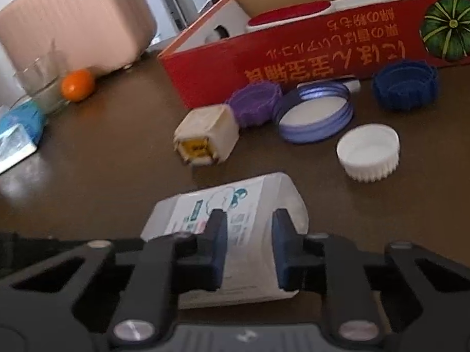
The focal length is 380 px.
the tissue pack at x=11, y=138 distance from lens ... 51 centimeters
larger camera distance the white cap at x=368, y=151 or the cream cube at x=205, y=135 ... The cream cube
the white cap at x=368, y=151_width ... 4 centimeters
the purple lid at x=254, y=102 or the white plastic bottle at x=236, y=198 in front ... The white plastic bottle
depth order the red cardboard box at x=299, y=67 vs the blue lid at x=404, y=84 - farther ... The red cardboard box
